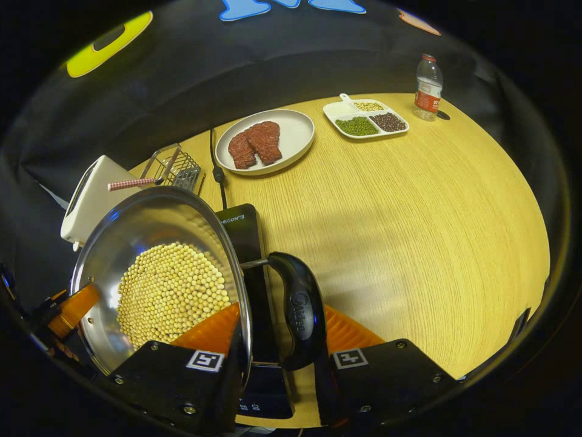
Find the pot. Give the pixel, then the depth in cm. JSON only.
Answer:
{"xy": [145, 224], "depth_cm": 18.5}

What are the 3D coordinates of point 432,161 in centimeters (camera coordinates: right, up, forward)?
(26.4, 12.0, 27.3)

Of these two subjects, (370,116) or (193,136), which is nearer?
(370,116)

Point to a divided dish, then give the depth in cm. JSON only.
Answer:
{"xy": [367, 118], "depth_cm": 33.8}

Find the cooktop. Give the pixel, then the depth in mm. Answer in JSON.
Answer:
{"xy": [242, 227], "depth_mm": 234}

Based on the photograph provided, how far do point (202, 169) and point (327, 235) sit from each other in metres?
0.289

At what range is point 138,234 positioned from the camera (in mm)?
188

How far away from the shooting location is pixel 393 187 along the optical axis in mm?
270

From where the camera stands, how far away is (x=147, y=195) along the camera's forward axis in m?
0.162

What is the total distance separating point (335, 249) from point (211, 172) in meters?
0.293

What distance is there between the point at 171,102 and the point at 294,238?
0.472 metres

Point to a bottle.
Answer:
(427, 79)

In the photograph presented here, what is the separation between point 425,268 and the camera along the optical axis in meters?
0.202

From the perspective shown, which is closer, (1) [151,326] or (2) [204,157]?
(1) [151,326]

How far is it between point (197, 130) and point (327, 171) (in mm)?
402

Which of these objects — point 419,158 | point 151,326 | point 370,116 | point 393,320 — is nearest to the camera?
point 151,326

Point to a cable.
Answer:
(217, 170)

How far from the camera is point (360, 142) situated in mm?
329

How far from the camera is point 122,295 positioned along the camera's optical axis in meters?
0.166

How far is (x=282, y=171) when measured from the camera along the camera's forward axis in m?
0.332

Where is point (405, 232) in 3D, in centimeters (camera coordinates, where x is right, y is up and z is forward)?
(15.8, -2.0, 23.3)

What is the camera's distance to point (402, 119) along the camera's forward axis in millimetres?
316
